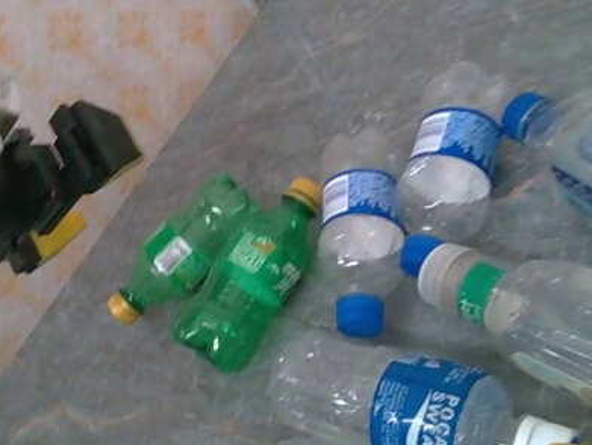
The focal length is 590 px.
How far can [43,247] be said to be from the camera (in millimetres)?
456

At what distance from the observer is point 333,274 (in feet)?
1.32

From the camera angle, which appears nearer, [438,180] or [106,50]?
[438,180]

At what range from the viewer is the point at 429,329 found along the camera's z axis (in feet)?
1.27

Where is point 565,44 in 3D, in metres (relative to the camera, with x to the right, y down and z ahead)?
(0.204, -0.135, 0.478)

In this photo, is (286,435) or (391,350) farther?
(286,435)

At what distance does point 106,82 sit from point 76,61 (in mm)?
46

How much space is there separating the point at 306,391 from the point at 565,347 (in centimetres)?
13.4

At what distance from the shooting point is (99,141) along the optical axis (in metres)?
0.39

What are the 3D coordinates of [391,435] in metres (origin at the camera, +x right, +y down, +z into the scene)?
(0.047, 0.107, 0.298)

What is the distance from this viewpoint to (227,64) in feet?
2.50

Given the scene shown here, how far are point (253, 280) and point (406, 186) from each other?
0.13 meters

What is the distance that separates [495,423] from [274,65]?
509mm

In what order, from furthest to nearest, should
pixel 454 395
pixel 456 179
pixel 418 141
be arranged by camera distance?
1. pixel 418 141
2. pixel 456 179
3. pixel 454 395

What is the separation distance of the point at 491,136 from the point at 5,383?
53.6cm

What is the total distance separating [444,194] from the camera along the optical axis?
0.39 meters

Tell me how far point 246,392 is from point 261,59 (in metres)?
0.44

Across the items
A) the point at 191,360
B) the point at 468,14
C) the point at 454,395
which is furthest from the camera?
the point at 468,14

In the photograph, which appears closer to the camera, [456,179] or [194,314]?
[456,179]

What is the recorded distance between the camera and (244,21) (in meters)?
0.88

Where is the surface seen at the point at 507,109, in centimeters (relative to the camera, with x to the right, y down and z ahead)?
(13.9, -7.4, 40.9)

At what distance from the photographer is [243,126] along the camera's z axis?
655 mm

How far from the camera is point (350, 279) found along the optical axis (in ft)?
1.29
